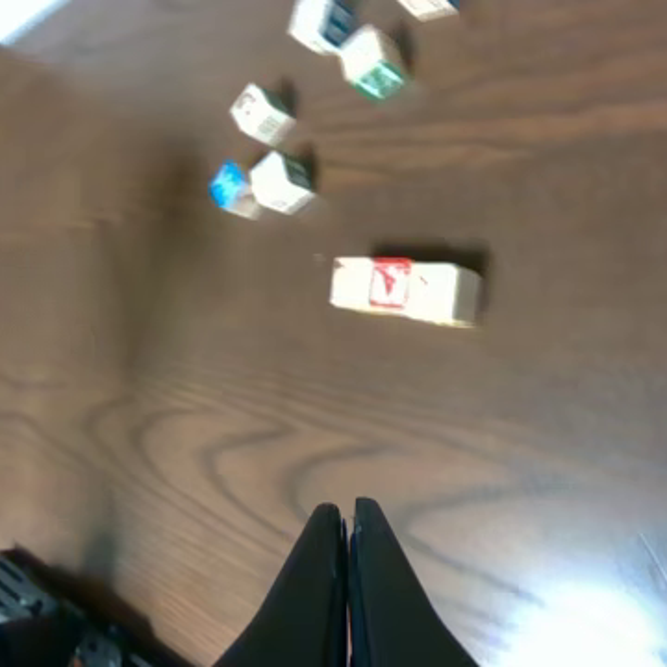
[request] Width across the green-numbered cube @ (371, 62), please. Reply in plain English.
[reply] Around 1.8 inches, I'd say.
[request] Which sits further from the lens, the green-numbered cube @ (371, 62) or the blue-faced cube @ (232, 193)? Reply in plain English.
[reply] The blue-faced cube.
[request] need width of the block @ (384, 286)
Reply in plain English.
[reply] Close to 1.3 inches.
